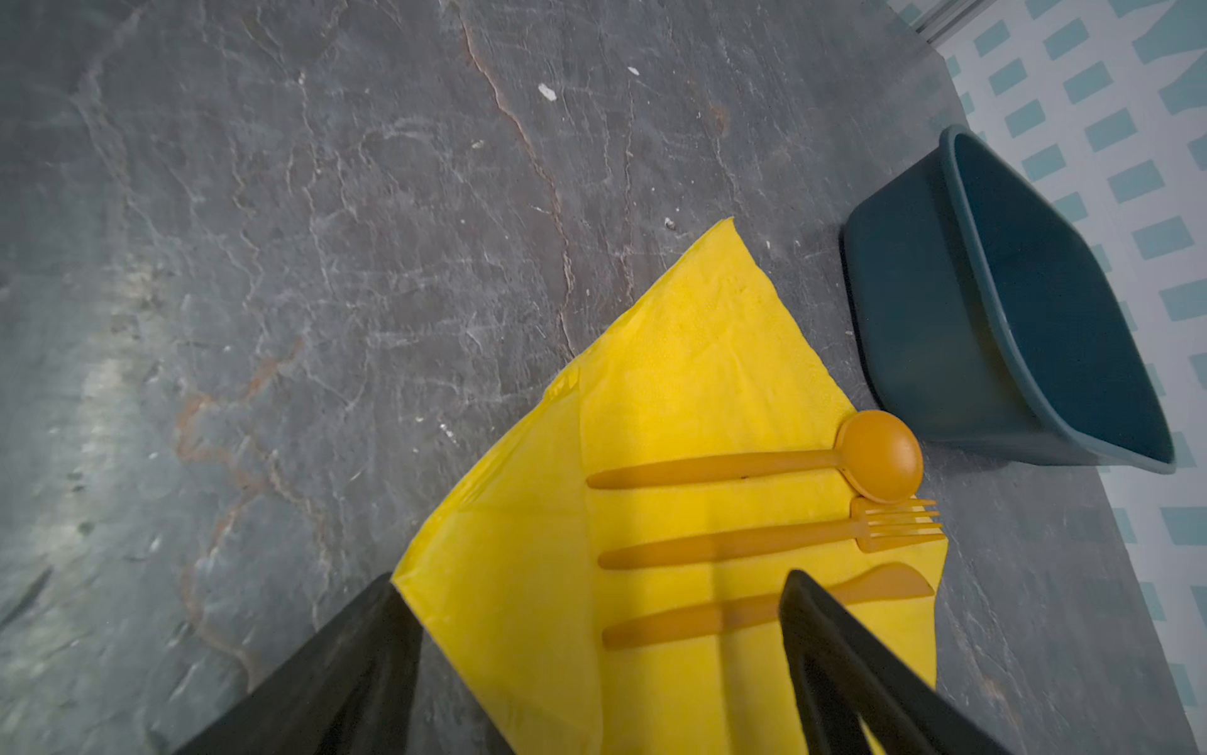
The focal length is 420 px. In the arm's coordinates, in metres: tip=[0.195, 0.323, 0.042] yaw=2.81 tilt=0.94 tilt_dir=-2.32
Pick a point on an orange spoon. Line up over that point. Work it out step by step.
Orange spoon: at (879, 455)
Where the gripper would land: (539, 590)
Offset right in the image ≈ 0.162 m
Offset up in the image ≈ 0.045 m
Image right, in the arm's axes = (cos(yaw), sin(yaw)) = (cos(2.81), sin(2.81)) = (-0.946, 0.326)
Image up, in the arm's axes = (-sin(yaw), cos(yaw)) = (-0.326, -0.946)
Move = offset right × image right + offset up × image up = 0.162 × (-0.946, 0.326) + 0.045 × (-0.326, -0.946) = (-0.168, 0.010) m
New position = tip + move = (0.195, 0.323) + (-0.168, 0.010) = (0.027, 0.333) m
Distance to move = √((-0.168)² + 0.010²) = 0.168 m
Lined up already (within 0.02 m)? 0.168 ≥ 0.02, so no
